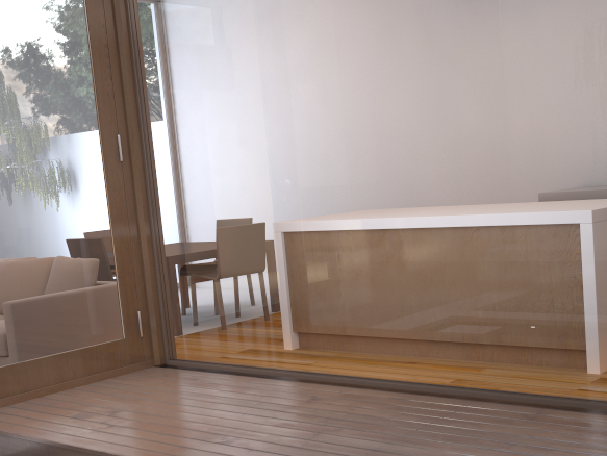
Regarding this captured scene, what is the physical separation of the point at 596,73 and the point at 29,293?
10.3ft

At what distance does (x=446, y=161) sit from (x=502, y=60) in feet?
1.66

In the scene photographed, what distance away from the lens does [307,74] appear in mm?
4330

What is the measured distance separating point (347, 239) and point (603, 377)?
1.46 metres

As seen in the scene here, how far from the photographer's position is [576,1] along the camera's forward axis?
10.6ft

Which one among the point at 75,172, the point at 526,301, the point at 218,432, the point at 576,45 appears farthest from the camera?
the point at 75,172

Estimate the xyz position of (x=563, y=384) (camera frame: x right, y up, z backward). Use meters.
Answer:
(1.06, -0.64, -3.43)

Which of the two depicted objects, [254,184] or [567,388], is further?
[254,184]

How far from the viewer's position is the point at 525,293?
3.53 metres

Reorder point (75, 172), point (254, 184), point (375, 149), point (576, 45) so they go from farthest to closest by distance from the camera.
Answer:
point (75, 172) → point (254, 184) → point (375, 149) → point (576, 45)

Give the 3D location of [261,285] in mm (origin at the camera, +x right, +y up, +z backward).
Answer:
(-195, -303, -4736)

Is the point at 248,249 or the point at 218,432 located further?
the point at 248,249

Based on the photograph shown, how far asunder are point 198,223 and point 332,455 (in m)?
2.11

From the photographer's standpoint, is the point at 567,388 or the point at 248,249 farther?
the point at 248,249

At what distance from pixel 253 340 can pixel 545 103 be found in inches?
85.3

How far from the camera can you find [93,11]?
17.1ft

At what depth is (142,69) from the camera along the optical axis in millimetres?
5268

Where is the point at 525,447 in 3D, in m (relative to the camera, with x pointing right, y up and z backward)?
(0.79, -0.78, -3.00)

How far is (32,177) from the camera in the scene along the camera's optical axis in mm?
4970

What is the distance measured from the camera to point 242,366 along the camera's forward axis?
16.2ft

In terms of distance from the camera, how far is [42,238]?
4.99m

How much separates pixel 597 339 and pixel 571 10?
4.23 feet

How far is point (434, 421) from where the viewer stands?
3.49m
